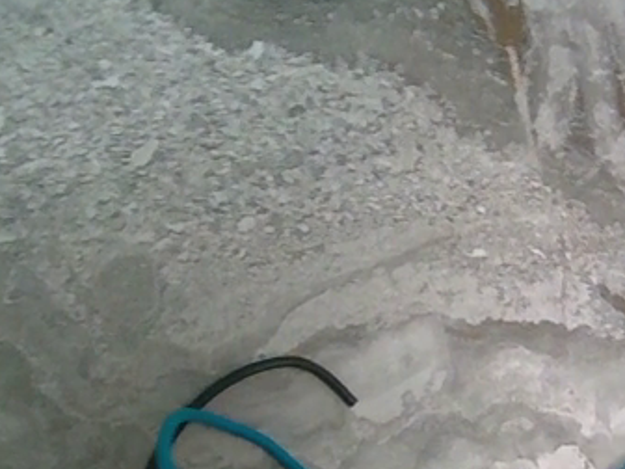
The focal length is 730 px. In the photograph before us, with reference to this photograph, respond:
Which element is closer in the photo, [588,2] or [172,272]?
[172,272]

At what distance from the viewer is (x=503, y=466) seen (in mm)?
138

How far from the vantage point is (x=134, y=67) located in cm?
12.8

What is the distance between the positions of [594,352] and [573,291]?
0.014m

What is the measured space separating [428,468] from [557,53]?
9.8cm

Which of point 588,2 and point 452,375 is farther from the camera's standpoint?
point 588,2

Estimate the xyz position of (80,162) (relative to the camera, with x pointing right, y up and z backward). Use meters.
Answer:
(-0.037, 0.011, -0.122)

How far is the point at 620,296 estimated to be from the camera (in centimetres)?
15.8

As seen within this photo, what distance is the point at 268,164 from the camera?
134 millimetres

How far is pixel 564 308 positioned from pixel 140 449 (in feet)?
0.298

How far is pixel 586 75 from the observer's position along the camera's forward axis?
0.552ft

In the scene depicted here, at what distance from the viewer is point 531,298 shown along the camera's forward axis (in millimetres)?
149

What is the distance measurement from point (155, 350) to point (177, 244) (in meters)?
0.018

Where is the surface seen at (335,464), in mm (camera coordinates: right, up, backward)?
(4, -40, -125)

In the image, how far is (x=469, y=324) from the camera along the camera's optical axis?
14.2 centimetres

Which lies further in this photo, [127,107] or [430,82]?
[430,82]

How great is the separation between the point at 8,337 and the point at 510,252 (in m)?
0.095

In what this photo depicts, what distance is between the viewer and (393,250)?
0.456 ft

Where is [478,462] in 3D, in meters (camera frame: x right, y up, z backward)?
(0.032, -0.044, -0.136)

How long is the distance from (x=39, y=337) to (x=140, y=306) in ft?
0.051

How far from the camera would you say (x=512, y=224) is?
0.151 meters

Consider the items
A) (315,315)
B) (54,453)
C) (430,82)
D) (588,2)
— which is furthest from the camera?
(588,2)

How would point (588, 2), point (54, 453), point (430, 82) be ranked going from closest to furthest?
point (54, 453), point (430, 82), point (588, 2)
